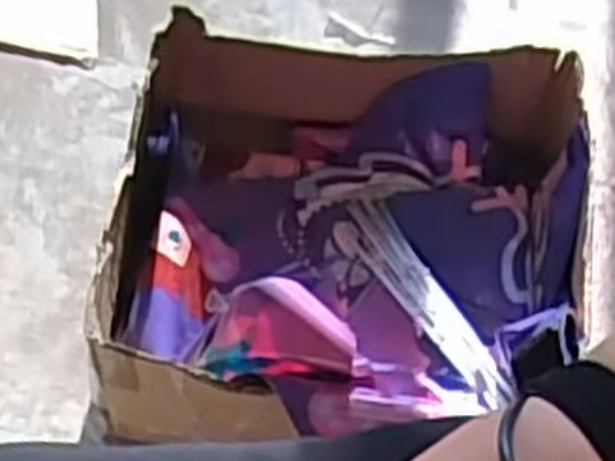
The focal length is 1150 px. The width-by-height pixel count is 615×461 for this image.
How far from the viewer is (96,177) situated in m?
1.15

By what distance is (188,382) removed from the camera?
0.86 meters

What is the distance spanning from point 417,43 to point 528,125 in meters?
0.24

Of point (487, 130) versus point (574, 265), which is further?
point (487, 130)

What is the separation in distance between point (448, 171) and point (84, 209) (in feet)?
1.16

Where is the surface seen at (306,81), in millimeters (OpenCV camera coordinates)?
(-1, -139, 1077)

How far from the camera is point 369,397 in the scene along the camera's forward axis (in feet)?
2.85

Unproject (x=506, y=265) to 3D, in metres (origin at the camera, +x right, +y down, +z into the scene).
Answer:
(0.173, 0.031, 1.019)

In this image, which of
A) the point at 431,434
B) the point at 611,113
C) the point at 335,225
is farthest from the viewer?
the point at 611,113

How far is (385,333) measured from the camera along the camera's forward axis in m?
0.98

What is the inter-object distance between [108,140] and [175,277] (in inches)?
10.06

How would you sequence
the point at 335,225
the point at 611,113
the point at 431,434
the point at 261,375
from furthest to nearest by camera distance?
the point at 611,113 → the point at 335,225 → the point at 261,375 → the point at 431,434

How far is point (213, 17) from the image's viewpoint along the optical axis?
1259 mm

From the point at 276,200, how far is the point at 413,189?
0.423 ft

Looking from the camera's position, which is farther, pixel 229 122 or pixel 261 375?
pixel 229 122

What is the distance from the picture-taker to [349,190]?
3.566 ft

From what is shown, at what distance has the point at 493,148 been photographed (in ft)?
3.55

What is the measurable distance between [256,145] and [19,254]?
0.26 meters

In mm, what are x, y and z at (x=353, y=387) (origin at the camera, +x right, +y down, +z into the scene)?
(35, 118, 861)

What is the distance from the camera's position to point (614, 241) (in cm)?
111.7

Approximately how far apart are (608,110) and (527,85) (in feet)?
0.58

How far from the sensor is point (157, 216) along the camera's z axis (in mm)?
1014

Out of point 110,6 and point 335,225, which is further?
point 110,6
